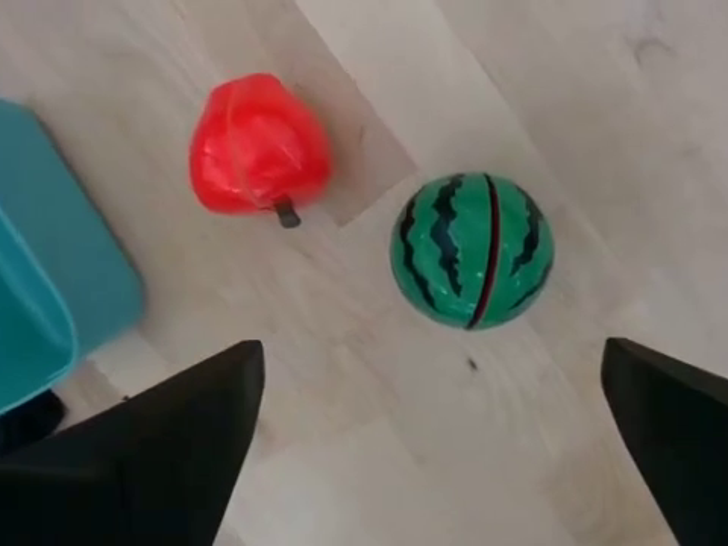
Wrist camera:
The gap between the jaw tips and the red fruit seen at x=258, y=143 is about 11.7 cm.
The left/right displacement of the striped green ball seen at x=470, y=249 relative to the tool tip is 1.9 cm to the right.
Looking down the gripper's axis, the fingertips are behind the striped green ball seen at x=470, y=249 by 6.3 cm.
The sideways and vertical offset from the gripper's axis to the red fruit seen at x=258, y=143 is 5.8 cm to the left and 3.7 cm up.
